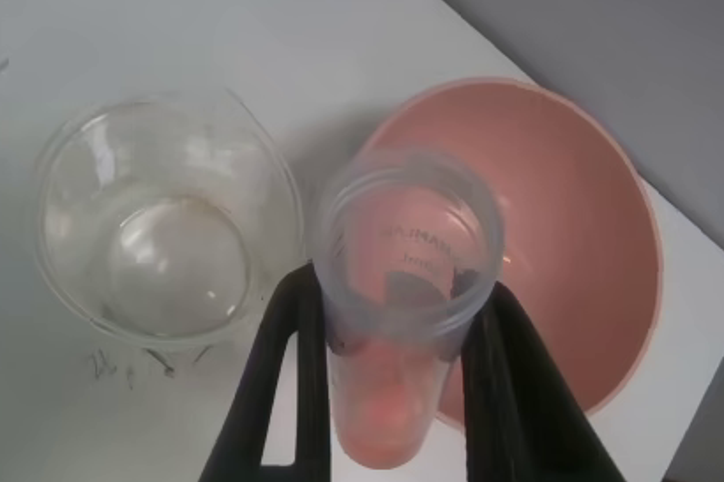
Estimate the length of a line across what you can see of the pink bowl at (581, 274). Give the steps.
Real size: about 14.0 cm
Edges: (440, 86), (649, 335)
Size in the image = sqrt((649 - 440)^2 + (335 - 86)^2) = 325 px
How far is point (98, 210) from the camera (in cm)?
26.4
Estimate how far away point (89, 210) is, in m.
0.264
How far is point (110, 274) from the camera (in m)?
0.263
